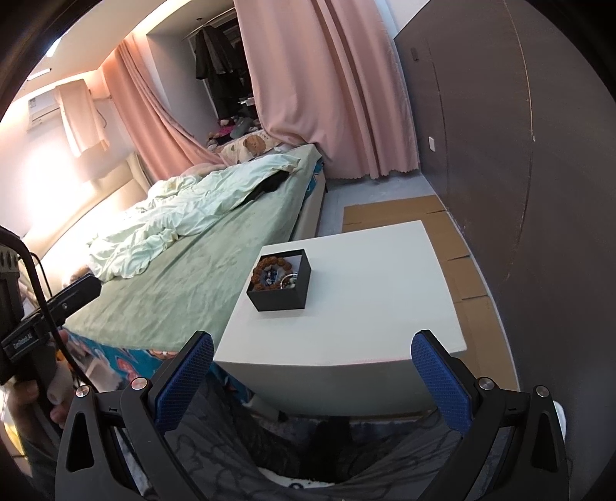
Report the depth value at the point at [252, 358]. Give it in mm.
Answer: 386 mm
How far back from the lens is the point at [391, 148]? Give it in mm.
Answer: 1612 mm
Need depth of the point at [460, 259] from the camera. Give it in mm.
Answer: 954 mm
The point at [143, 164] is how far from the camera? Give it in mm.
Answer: 1989 mm
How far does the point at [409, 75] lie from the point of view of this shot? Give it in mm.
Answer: 1156 mm
